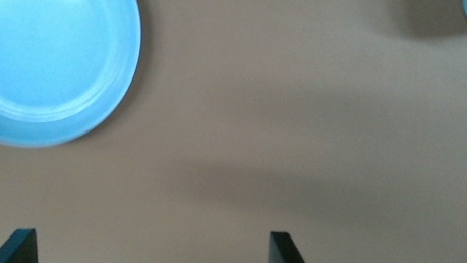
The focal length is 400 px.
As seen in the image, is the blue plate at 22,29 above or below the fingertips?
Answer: The blue plate at 22,29 appears above the fingertips in the image.
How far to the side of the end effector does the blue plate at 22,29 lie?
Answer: From here, 12.8cm to the left.
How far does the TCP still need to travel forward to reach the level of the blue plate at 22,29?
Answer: Looks like 19.4cm.
